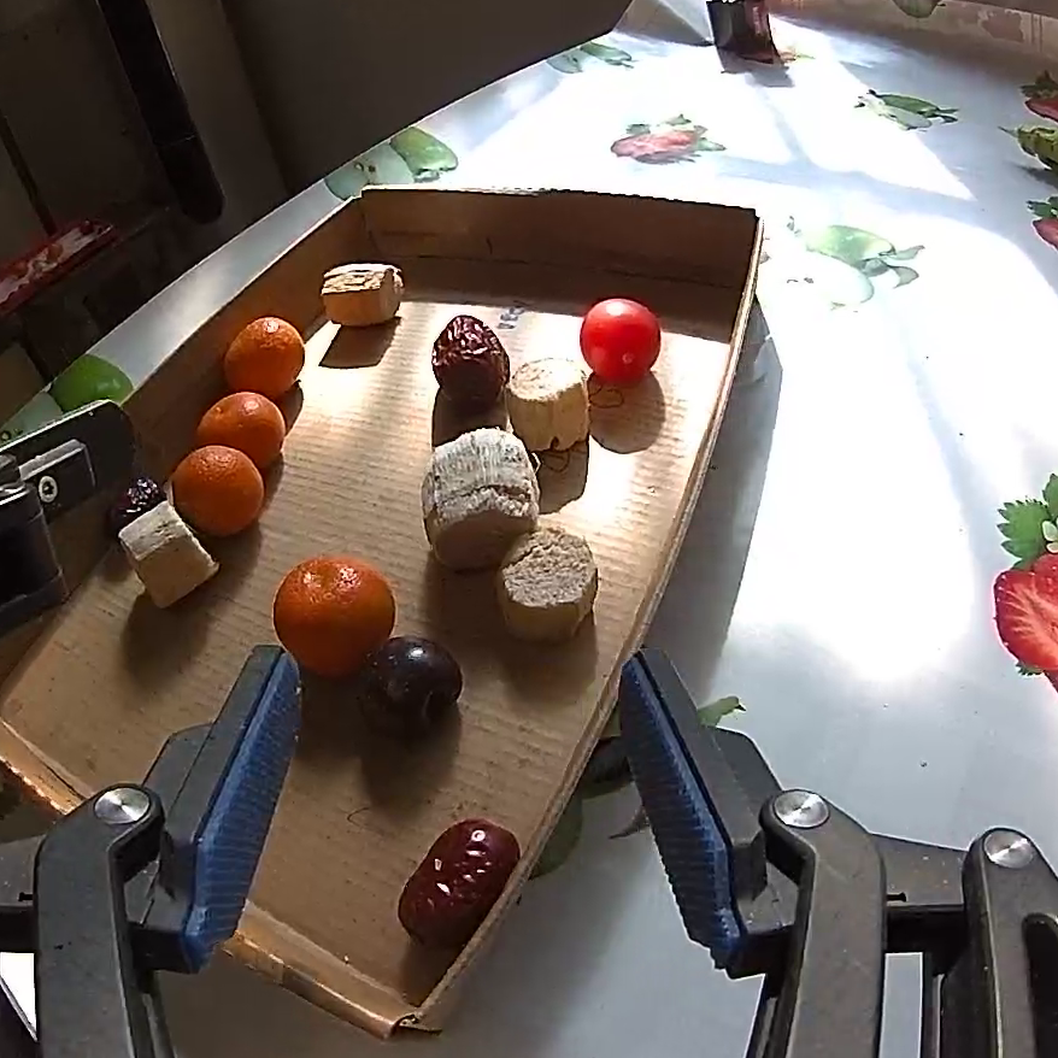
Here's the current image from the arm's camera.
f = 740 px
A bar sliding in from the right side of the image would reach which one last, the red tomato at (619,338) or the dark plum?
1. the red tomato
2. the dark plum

2

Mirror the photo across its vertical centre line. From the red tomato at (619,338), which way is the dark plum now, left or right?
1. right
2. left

1

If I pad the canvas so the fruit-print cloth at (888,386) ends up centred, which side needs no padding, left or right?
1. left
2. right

1

